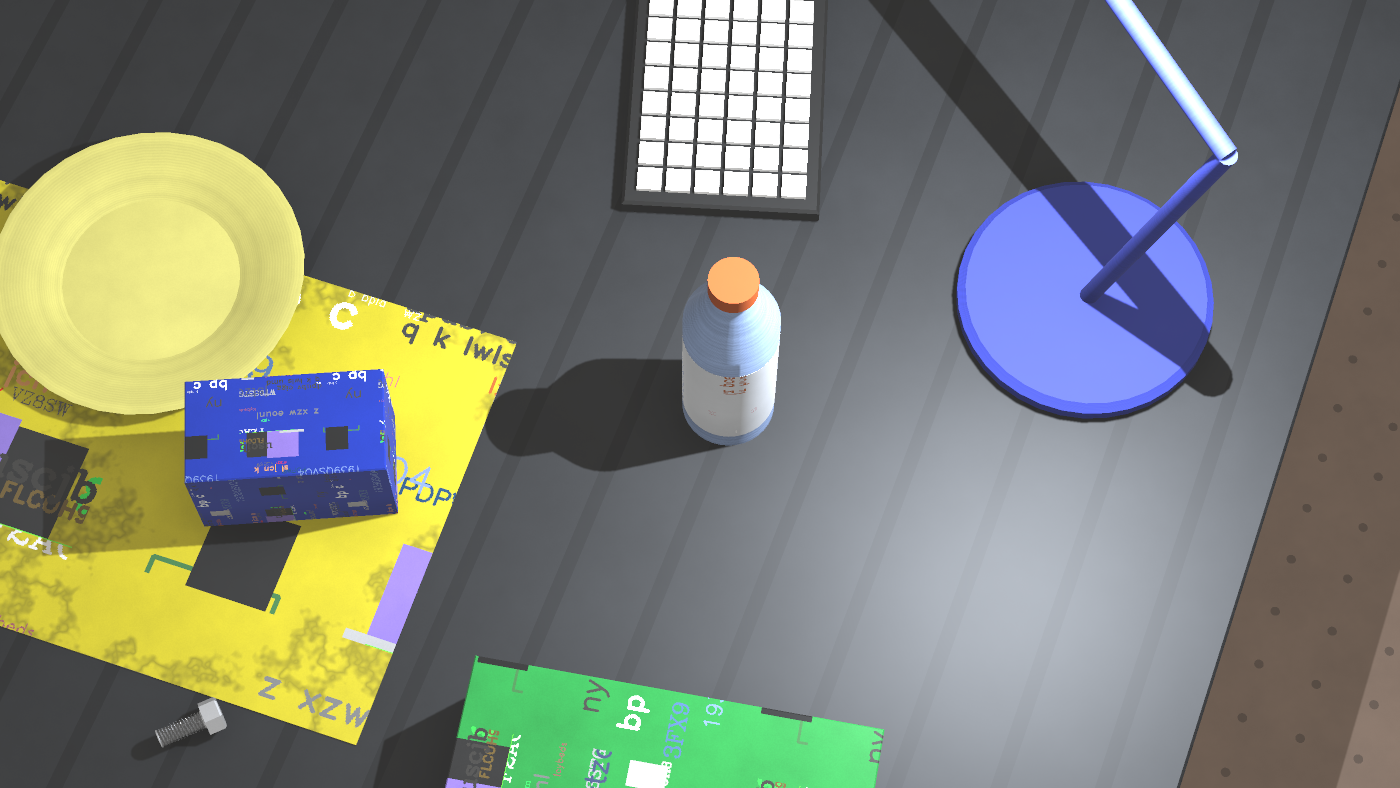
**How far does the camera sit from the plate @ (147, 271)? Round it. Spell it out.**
one hundred seventy-six centimetres

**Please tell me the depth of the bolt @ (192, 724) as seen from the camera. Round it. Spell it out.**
one hundred sixty-three centimetres

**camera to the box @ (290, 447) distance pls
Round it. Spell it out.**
one hundred sixty-four centimetres

